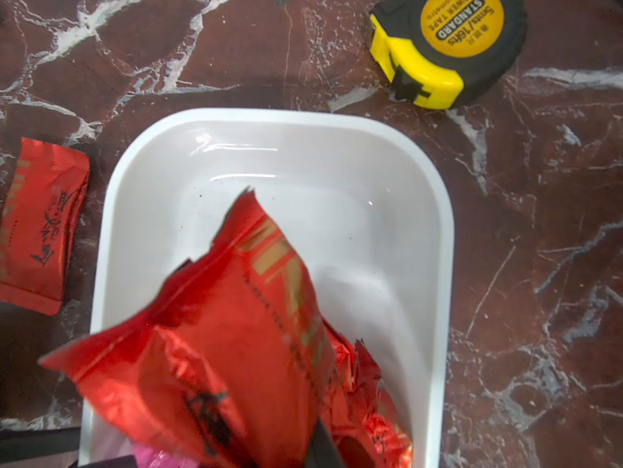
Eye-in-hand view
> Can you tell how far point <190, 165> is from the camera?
around 7.4 in
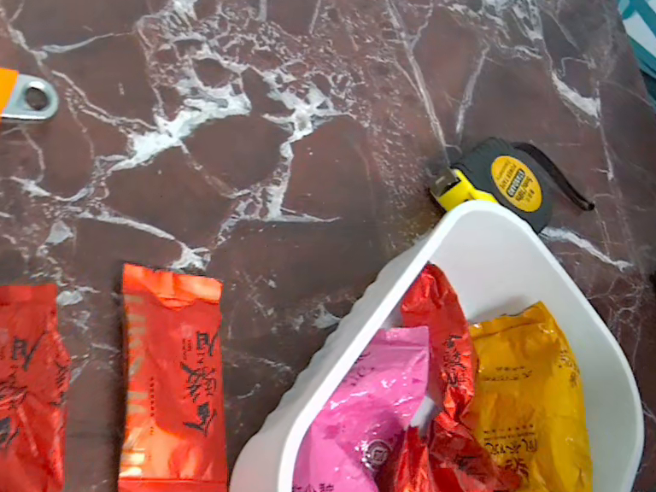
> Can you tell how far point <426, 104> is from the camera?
around 19.2 in
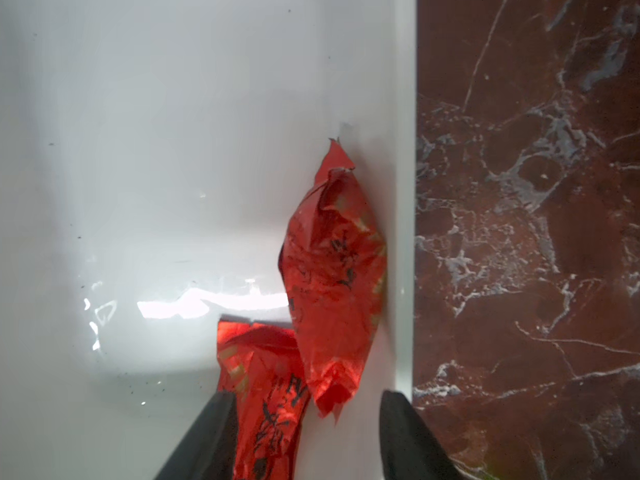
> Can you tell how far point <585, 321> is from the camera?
around 7.8 in
